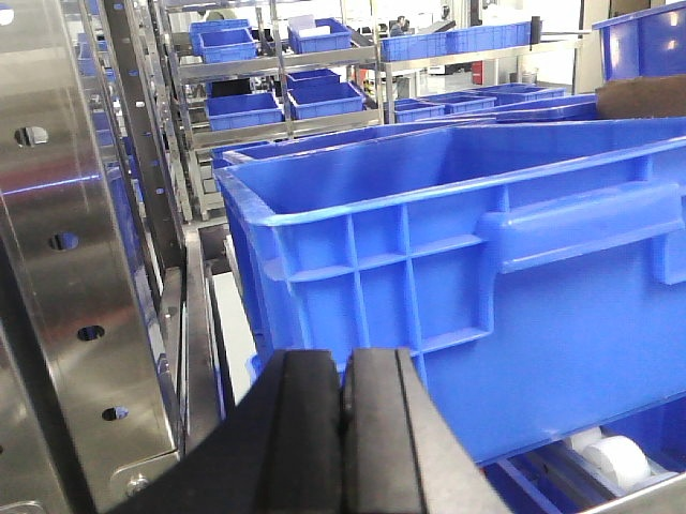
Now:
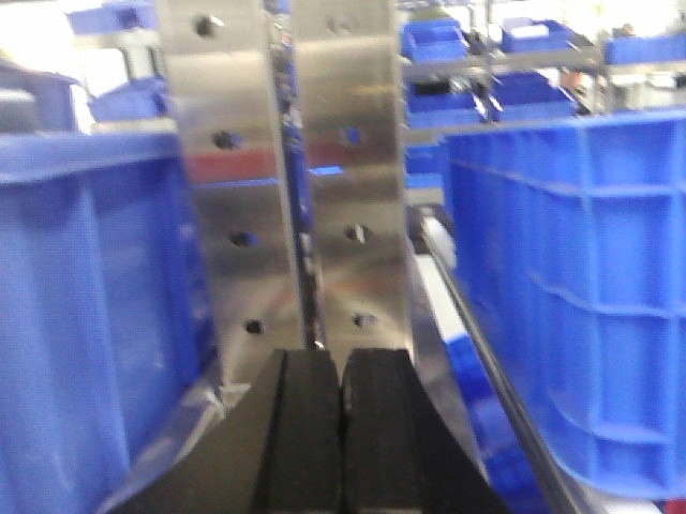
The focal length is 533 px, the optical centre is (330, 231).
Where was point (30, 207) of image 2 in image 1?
out of view
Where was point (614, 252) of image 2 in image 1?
[320, 319]
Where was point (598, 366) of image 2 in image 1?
hidden
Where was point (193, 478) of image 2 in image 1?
on the gripper
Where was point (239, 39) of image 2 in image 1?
out of view
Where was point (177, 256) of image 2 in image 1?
out of view
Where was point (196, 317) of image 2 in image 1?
out of view
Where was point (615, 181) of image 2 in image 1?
[311, 263]
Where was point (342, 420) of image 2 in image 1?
on the gripper
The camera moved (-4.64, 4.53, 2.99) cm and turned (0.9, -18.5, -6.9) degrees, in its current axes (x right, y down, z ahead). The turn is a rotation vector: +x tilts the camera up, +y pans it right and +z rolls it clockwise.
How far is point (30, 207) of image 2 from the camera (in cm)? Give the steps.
Match in image 1: out of view, so can't triangulate
Depth ≈ 20.0 cm
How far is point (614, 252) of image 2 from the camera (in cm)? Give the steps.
Match in image 1: (320, 319)
Lens distortion: small
Without the rotation = (320, 319) rotated by (-0.9, 18.5, 6.9) degrees = (485, 341)
Shift in x = 485 - 614 = -129 px
Pixels from centre = 485 - 330 = 155 px
Depth = (focal length * move right - pixels from centre * move ahead) / shift = (533 * (-4.64) - 155 * 2.99) / (-129) = (-2473.12 - 463.45) / (-129) = -2936.57 / (-129) = 22.8 cm
